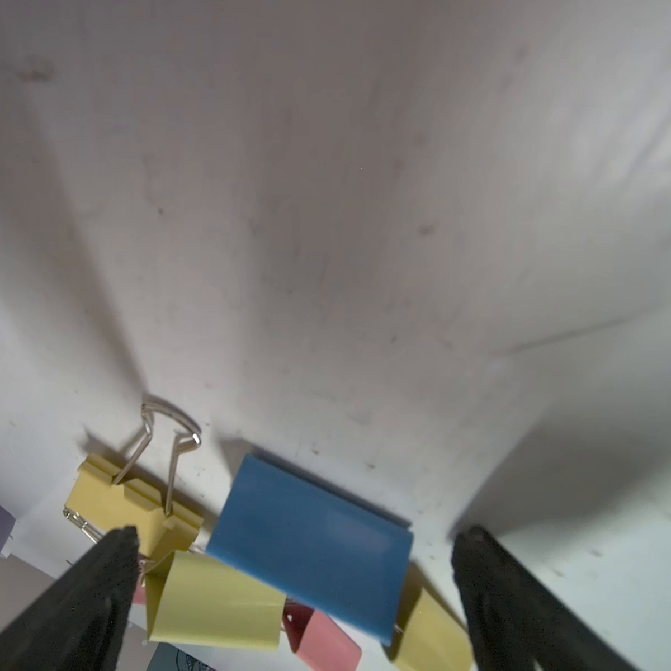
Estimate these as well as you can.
Input: Of the pink clip at pixel x=322, y=646 and the blue binder clip at pixel x=293, y=534, is the pink clip at pixel x=322, y=646 the one that isn't nearer the camera?
Output: Yes.
Input: Which direction should a lid resting on the pink clip at pixel x=322, y=646 be shifted in the image to cover the yellow clip at pixel x=211, y=606 instead, right or left?
Output: Left.
Input: Splitting the photo down the middle, which half would be wrong to throw away if the yellow clip at pixel x=211, y=606 is needed, right or left?
Output: Left.
